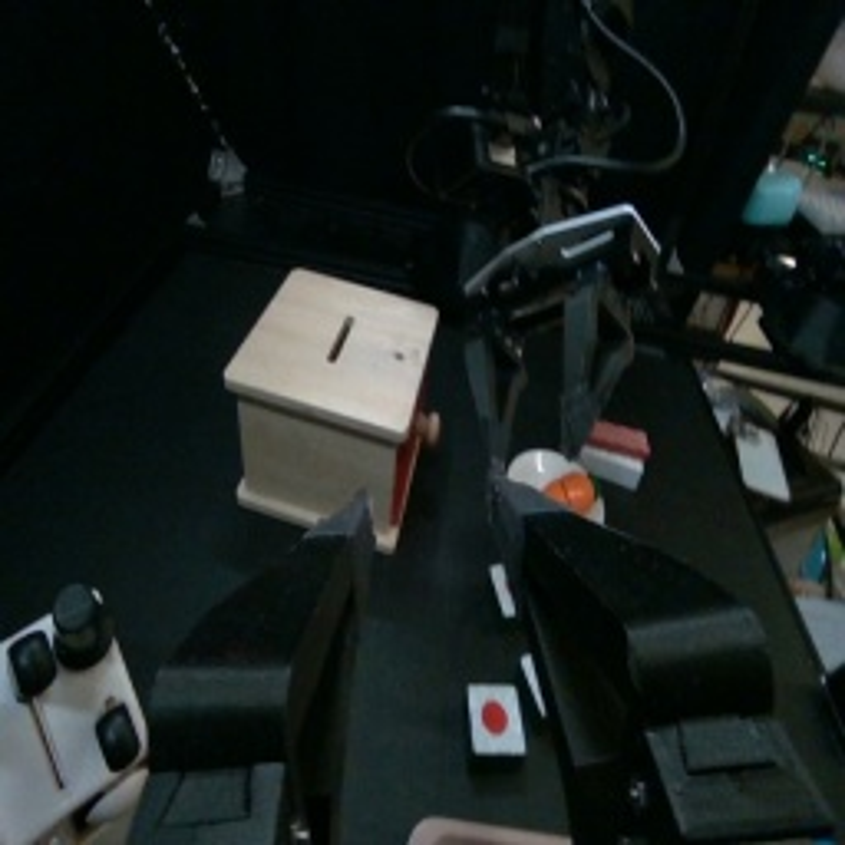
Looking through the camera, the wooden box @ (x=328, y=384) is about 40 cm away.
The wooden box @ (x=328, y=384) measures 15 cm across.
